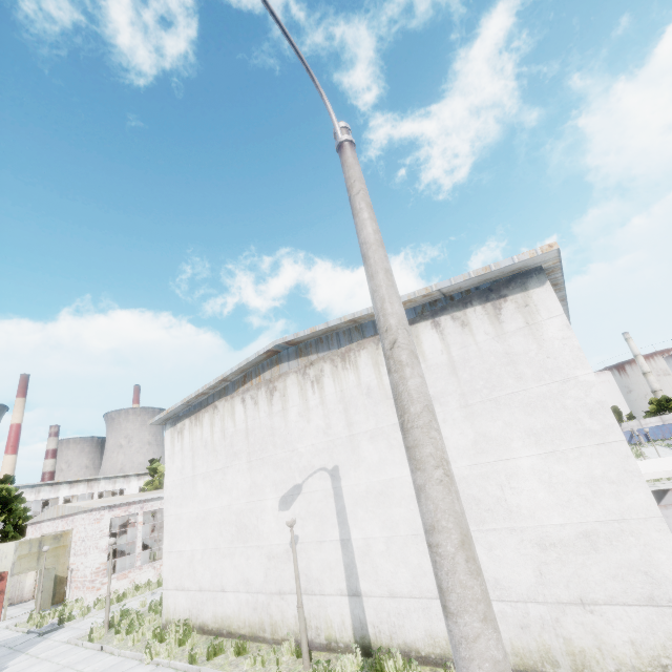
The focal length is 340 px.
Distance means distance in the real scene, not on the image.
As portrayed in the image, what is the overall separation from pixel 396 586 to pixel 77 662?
1192 cm

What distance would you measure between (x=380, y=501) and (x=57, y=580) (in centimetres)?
2423

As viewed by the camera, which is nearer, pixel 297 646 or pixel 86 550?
pixel 297 646

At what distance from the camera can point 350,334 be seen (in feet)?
35.4

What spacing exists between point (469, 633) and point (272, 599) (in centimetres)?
1021

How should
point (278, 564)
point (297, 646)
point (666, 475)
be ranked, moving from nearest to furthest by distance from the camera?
1. point (666, 475)
2. point (297, 646)
3. point (278, 564)

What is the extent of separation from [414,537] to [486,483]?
231 centimetres

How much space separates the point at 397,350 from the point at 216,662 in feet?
38.7

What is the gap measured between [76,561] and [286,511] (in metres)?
19.5

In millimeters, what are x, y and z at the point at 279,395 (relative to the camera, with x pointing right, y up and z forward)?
(-2014, -2127, 12047)

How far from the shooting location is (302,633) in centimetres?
860

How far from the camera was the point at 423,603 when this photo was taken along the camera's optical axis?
7910 mm

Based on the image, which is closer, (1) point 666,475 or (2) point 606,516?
(2) point 606,516

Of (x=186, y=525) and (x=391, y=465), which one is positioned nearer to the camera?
(x=391, y=465)

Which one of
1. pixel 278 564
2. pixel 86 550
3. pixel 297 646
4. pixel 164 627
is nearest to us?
pixel 297 646

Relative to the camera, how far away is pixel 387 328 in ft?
11.9

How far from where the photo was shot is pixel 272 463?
11570mm

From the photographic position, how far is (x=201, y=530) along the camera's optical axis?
13.0m

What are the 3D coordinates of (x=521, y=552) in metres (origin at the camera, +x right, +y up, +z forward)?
(3.88, -4.54, 7.04)

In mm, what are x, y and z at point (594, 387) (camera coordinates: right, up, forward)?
(5320, -1068, 6906)

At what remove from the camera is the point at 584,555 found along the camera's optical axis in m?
6.46

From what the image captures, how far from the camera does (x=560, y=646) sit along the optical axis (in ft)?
21.0

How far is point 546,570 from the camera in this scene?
674 cm
